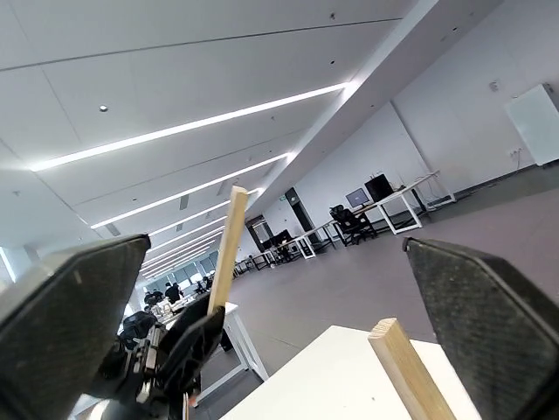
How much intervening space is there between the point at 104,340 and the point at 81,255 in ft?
0.08

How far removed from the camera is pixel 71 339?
0.06m

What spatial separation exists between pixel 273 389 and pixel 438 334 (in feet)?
2.38

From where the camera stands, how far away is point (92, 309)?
6.7 cm

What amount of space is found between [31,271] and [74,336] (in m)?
0.02

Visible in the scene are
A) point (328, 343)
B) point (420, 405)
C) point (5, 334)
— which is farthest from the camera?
point (328, 343)

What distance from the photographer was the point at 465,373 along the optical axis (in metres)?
0.07

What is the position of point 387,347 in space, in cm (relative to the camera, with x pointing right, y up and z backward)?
(10.0, -11.3, -24.4)

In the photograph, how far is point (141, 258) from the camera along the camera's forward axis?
0.307 feet

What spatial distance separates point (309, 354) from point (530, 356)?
2.637ft

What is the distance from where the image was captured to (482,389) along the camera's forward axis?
0.203 ft

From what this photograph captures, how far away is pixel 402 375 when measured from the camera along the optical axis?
23.5cm

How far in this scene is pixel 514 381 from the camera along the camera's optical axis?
53mm

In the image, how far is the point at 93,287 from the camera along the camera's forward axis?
67 mm

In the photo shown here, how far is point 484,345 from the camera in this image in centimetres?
6.1

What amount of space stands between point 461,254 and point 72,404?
0.10 m

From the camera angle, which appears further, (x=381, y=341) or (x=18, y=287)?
(x=381, y=341)

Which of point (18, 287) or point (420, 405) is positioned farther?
point (420, 405)

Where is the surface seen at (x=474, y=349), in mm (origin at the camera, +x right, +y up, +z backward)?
(48, -30, -64)

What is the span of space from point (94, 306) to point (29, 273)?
0.055ft

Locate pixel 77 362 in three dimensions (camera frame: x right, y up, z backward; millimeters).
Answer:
(-47, -32, -62)

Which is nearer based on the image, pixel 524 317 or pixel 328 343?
pixel 524 317

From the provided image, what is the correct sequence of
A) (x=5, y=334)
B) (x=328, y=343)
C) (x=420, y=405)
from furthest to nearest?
(x=328, y=343)
(x=420, y=405)
(x=5, y=334)
